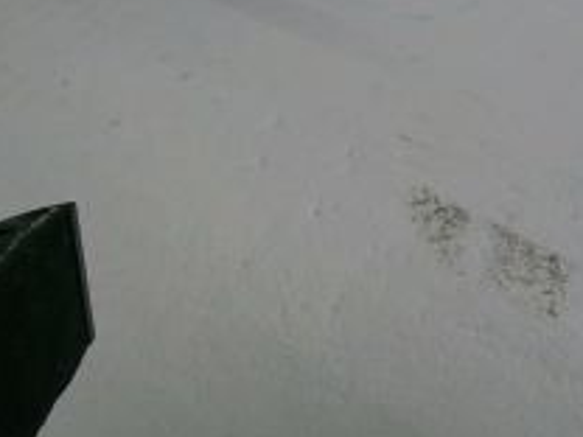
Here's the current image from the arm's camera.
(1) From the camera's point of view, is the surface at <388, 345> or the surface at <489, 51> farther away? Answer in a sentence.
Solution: My answer is the surface at <489, 51>.
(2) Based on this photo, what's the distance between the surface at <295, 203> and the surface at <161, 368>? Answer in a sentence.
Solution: The distance is about 2.5 inches.
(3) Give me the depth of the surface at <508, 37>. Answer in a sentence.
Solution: Its depth is about 9.3 inches.
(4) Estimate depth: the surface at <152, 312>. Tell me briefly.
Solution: About 6.5 inches.
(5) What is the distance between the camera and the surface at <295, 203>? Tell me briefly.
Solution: Around 7.3 inches.
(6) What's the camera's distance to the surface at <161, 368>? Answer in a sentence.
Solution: The camera is 6.1 inches from the surface at <161, 368>.
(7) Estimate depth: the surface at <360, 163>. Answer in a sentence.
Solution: It's roughly 7.7 inches from the lens.
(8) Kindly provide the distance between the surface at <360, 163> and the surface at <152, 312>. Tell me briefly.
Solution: Approximately 3.1 inches.
